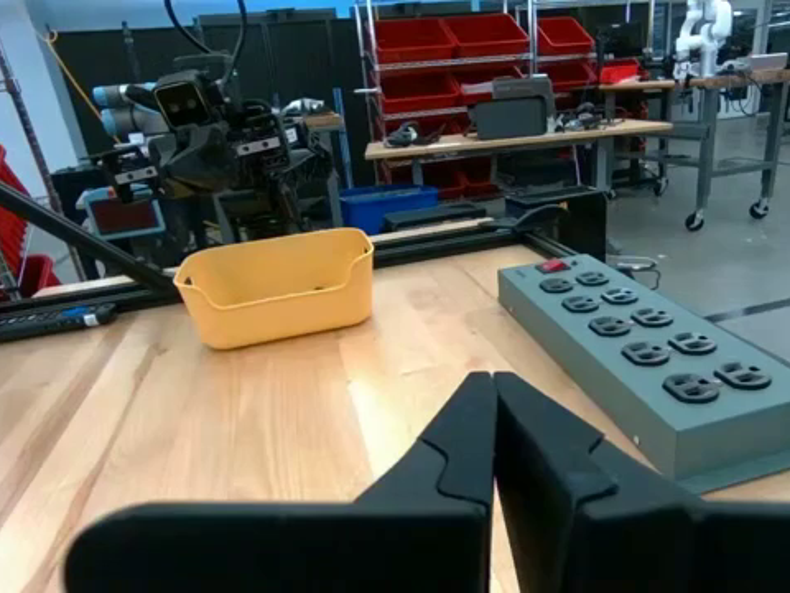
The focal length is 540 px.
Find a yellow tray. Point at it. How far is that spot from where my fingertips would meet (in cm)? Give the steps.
Where the fingertips would meet: pixel (493, 391), depth ≈ 10.9 cm
Yellow tray: pixel (315, 297), depth ≈ 53.4 cm
Ahead = object depth - fingertip depth = 53.4 - 10.9 = 42.5 cm
Right of the fingertips ≈ -13.7 cm
Down from the fingertips ≈ -2.2 cm
Straight-line distance = √(ahead² + right² + down²) = √(42.5² + (-13.7)² + (-2.2)²) = 44.7 cm
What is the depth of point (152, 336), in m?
0.594
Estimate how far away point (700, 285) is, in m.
2.634
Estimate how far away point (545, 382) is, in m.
0.437
